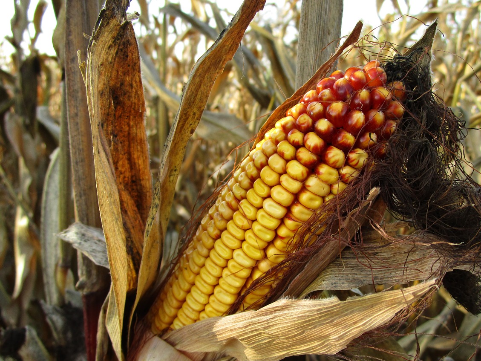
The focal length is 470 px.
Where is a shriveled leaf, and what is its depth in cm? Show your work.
Position in the image: (295, 326)
Opposite edges: (171, 344), (433, 284)
Span in pixels = √((433 − 171)² + (344 − 284)²) = 269 px
Physical span ≈ 11.9 cm
Distance from the camera = focal length × physical span / span in pixels = 470 × 11.9 / 269 = 20.8 cm
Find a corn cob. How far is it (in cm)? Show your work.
Position in the image: (281, 191)
Opposite edges: (157, 331), (384, 71)
Span in pixels = √((384 − 157)² + (331 − 71)²) = 345 px
Physical span ≈ 16.4 cm
Distance from the camera = focal length × physical span / span in pixels = 470 × 16.4 / 345 = 22.3 cm
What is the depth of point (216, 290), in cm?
24.2
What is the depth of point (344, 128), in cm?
21.3
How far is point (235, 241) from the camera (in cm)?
23.4
